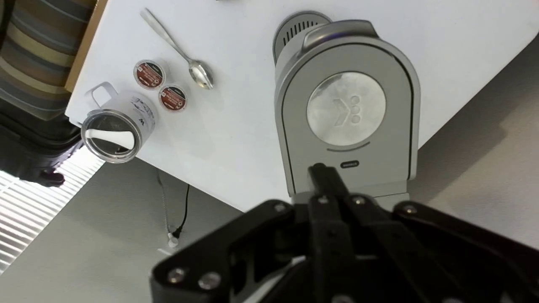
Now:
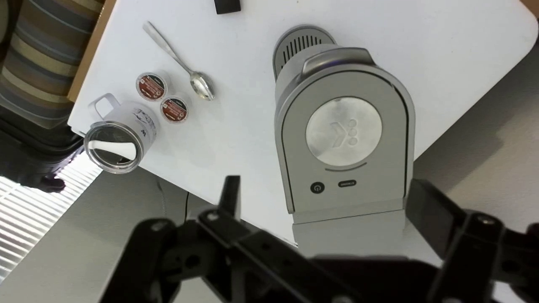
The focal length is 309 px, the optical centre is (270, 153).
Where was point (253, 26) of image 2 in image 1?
[253, 12]
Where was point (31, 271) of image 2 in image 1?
[31, 265]
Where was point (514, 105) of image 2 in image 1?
[518, 95]
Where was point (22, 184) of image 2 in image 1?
[21, 178]
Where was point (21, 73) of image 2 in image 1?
[18, 62]
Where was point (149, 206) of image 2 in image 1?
[149, 201]
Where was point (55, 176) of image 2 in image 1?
[54, 170]
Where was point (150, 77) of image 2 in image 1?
[147, 64]
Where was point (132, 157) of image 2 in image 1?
[130, 146]
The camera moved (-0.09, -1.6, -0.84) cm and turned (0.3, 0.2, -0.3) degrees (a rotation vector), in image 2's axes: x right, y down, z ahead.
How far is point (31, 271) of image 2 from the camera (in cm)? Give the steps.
Same point in image 1: (31, 265)
Lens distortion: small
Without the rotation = (31, 265) rotated by (-0.3, -0.2, 0.3) degrees = (28, 266)
Disparity in y = 266 - 271 = -5 px, too small to triangulate
Depth by eye ~ 73.4 cm
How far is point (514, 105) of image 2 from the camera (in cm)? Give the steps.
Same point in image 1: (518, 95)
Lens distortion: small
Without the rotation = (518, 95) rotated by (-0.3, -0.2, 0.3) degrees = (516, 98)
Disparity in y = 98 - 105 = -7 px, too small to triangulate
Depth by eye ~ 72.2 cm
